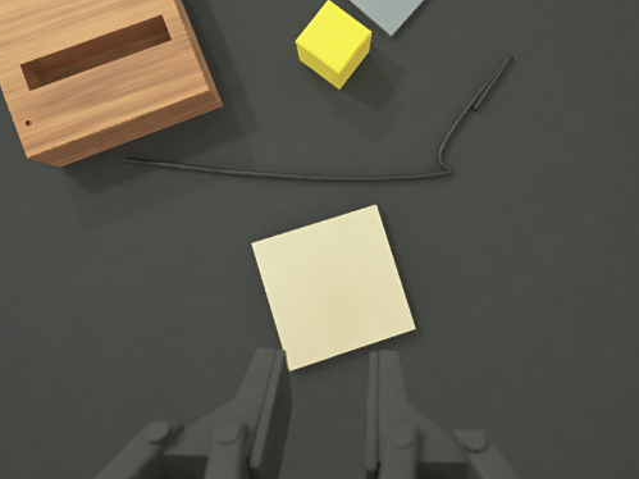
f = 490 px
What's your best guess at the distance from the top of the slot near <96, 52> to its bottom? Roughly 22mm
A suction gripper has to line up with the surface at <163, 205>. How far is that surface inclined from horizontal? Roughly 0 deg
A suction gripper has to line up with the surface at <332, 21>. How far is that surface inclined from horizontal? Roughly 0 deg
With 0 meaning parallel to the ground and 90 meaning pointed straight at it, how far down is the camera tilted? Roughly 88 deg
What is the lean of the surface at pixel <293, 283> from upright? Roughly 90 deg
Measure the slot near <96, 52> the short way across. Roughly 19mm
